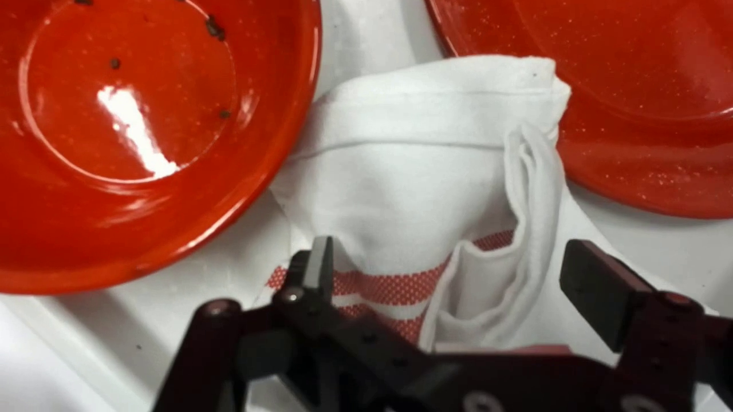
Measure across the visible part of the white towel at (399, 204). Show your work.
Physical span: about 12.6 cm
Edges: (278, 201), (580, 209)
Span in pixels = sqrt((580 - 278)^2 + (209 - 201)^2) = 302 px
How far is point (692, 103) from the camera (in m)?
0.205
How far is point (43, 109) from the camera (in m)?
0.178
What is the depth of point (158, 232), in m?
0.148
